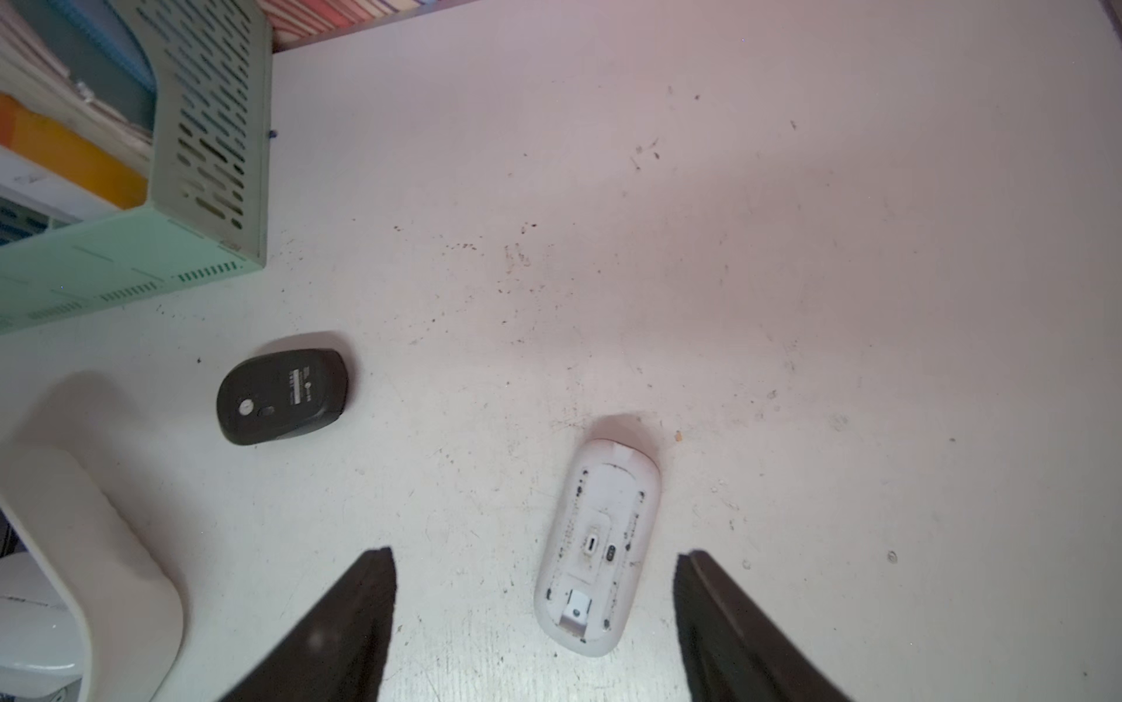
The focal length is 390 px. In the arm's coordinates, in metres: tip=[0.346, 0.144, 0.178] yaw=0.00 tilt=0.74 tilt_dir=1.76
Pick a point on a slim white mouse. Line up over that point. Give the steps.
Slim white mouse: at (598, 542)
Where the gripper would land: (583, 508)
Error right in the picture ≈ 0.008 m
Error up in the picture ≈ -0.017 m
Picture right, in the arm's axes = (cos(yaw), sin(yaw)) = (cos(0.00), sin(0.00)) = (1.000, 0.000)
Picture up, in the arm's axes = (-sin(yaw), cos(yaw)) = (0.000, 1.000)
Move = error right × picture right + error up × picture up = 0.008 × (1.000, 0.000) + (-0.017) × (0.000, 1.000) = (0.008, -0.017) m
Goal = tip + move = (0.346, 0.144) + (0.008, -0.017) = (0.354, 0.127) m
Length of the move = √(0.008² + (-0.017)²) = 0.019 m
Lined up before the move (within 0.02 m)? 0.019 < 0.02, so yes
